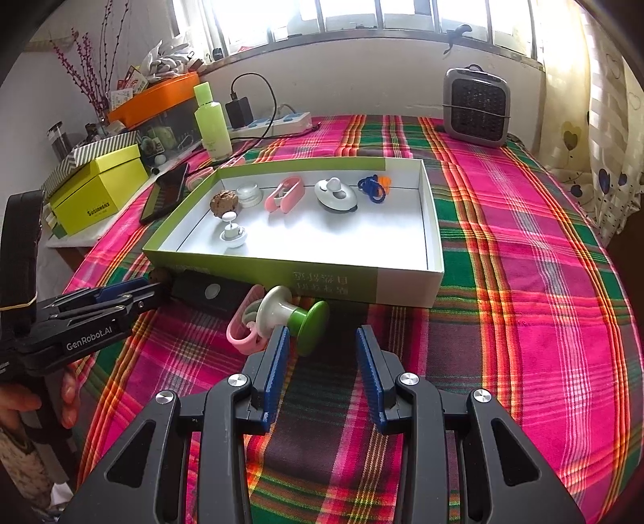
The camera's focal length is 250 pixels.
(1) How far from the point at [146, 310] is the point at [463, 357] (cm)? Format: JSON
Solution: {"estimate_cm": 22.2}
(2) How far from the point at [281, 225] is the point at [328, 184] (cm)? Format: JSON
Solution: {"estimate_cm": 5.8}
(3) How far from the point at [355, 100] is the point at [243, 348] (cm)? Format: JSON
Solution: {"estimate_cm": 61.3}
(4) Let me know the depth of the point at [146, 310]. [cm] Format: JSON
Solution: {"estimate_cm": 15.5}
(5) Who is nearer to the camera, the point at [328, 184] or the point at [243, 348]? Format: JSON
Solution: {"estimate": "point at [243, 348]"}
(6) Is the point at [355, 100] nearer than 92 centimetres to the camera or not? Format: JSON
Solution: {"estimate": true}
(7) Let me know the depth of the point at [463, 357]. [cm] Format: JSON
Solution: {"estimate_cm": 12.3}
